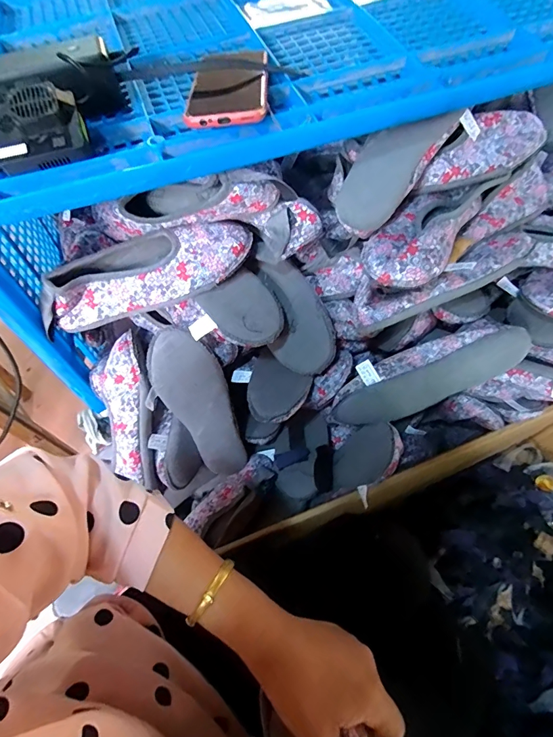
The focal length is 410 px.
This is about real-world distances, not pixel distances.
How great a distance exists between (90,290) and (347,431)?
453mm

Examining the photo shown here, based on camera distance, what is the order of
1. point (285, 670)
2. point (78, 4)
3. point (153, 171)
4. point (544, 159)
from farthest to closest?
point (544, 159) > point (78, 4) > point (153, 171) > point (285, 670)

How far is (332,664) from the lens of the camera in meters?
0.287

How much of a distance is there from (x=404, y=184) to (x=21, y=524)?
46.9cm

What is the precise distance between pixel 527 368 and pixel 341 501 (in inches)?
12.22

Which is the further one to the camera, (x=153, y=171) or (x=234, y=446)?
(x=234, y=446)

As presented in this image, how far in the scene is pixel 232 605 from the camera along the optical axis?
29.4 cm

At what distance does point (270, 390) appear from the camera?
0.564m

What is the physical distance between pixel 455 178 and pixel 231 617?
525 mm

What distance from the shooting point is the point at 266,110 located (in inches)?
15.06

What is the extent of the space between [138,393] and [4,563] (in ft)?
1.041

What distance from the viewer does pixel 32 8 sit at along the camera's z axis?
60.2cm

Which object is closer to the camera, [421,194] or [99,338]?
[421,194]

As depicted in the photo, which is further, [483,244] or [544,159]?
[544,159]

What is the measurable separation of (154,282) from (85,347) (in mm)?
221

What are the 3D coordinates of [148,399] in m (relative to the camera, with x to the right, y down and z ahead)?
(-0.172, 0.042, 0.550)

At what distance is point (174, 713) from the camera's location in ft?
1.209

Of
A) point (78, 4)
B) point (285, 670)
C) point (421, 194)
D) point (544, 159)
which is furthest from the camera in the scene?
point (544, 159)

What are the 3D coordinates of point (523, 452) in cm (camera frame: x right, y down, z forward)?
(52.6, 18.0, 86.8)

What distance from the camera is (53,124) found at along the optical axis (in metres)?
0.357

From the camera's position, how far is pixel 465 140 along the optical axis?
50.1cm

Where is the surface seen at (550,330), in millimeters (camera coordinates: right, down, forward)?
(369, -51, 549)

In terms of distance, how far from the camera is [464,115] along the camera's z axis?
1.592 ft
